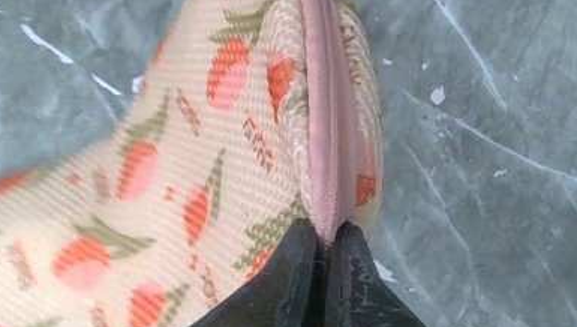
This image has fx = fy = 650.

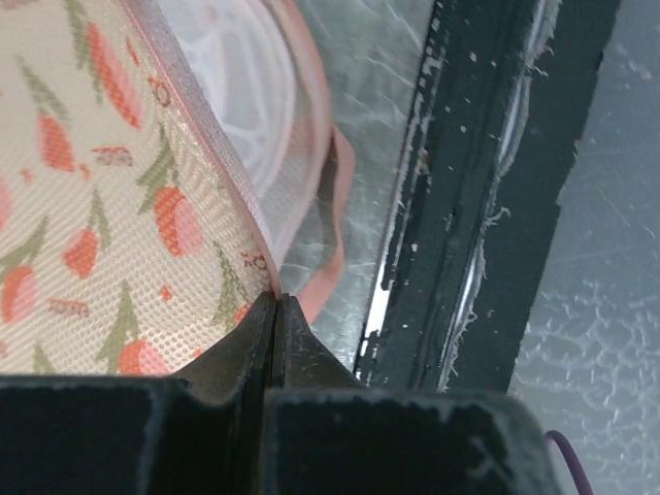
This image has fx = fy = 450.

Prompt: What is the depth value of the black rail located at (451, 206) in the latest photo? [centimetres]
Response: 28.8

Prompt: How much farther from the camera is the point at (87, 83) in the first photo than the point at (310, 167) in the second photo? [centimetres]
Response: 5.8

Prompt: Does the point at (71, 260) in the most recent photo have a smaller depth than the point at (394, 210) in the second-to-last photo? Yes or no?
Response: yes

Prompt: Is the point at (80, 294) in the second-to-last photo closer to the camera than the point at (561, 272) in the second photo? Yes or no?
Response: yes

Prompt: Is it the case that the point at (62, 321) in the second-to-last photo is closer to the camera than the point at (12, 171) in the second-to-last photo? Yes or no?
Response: yes

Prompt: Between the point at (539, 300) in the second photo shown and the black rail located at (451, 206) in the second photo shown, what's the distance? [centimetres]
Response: 9.9

